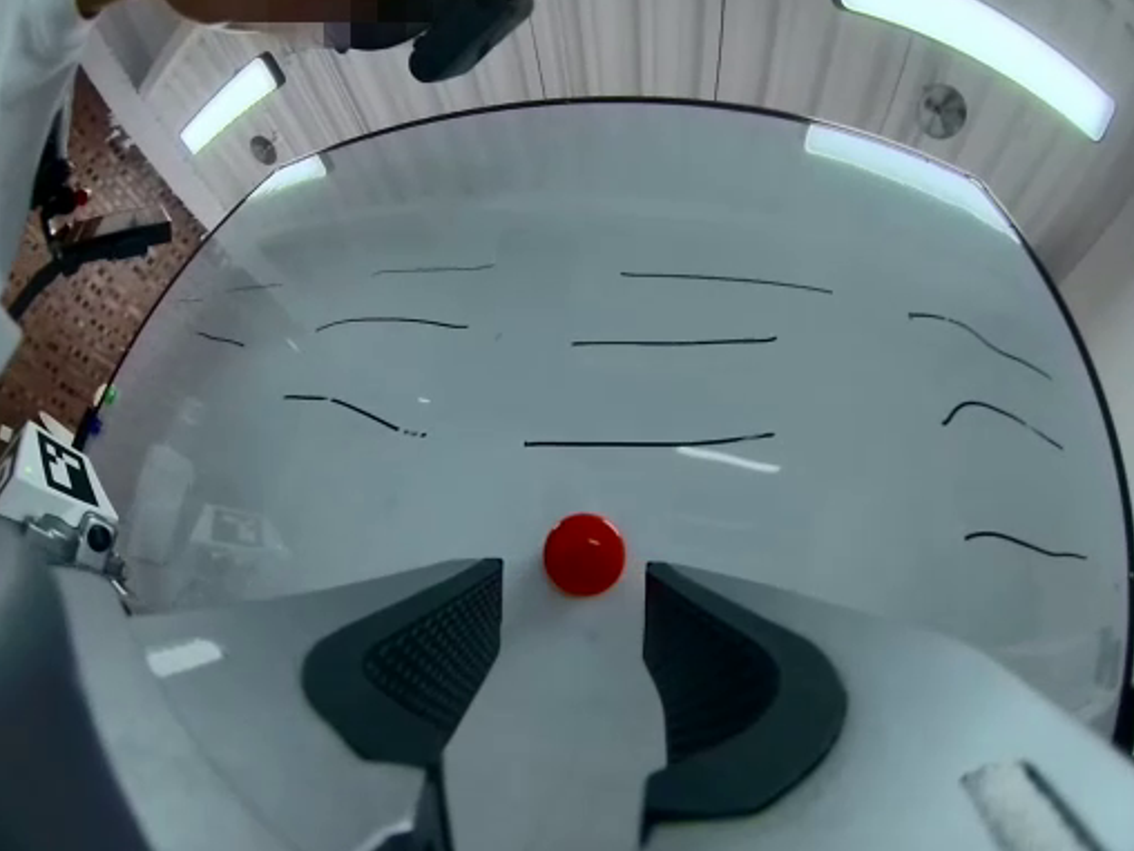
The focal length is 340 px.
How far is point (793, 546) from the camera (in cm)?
11.3
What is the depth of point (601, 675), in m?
0.102
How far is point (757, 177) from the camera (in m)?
0.226
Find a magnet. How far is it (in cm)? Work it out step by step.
Pixel: (581, 555)
Edges: (543, 556), (626, 556)
Apparent size = 626 - 543 = 83 px
True size ≈ 3.0 cm
Depth = focal length · true size / apparent size = 340 · 3.0 / 83 = 12.3 cm
